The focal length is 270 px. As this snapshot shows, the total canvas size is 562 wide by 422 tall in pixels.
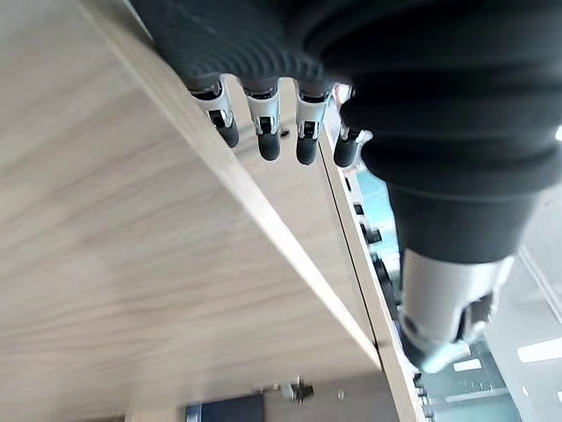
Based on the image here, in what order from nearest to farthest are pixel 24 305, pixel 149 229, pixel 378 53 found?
pixel 378 53, pixel 149 229, pixel 24 305

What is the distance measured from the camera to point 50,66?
0.215 ft

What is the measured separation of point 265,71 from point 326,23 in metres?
0.030

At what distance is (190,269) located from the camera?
13.0cm

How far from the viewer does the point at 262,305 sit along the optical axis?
0.530 ft

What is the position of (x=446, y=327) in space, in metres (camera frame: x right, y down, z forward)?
(0.043, 0.027, 0.074)

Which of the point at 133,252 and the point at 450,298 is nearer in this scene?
the point at 450,298

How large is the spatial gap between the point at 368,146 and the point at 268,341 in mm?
190

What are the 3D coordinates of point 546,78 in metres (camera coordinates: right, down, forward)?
(0.038, -0.021, 0.039)

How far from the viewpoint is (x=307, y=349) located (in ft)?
0.783

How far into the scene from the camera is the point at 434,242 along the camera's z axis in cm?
6.0

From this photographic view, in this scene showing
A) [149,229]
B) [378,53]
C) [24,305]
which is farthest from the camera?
[24,305]

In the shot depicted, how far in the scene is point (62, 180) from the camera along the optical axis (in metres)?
0.092

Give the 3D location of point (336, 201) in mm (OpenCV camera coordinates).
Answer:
(74, -36, 406)

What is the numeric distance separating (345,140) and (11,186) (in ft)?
0.471

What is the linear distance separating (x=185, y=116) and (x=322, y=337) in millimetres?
186

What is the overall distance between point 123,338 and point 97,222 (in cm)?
11.0

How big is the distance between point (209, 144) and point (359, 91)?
0.209 feet

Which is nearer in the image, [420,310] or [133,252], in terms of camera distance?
[420,310]

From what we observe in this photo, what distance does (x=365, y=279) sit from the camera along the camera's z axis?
33.9cm

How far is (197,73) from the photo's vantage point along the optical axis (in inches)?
3.45

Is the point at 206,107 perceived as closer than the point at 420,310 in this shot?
No

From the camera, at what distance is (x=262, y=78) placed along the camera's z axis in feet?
0.269
